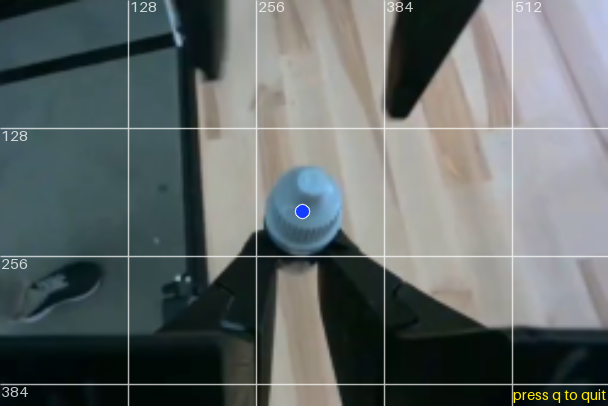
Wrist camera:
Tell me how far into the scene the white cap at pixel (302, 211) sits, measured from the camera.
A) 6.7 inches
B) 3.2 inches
B) 3.2 inches
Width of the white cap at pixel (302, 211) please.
0.7 inches
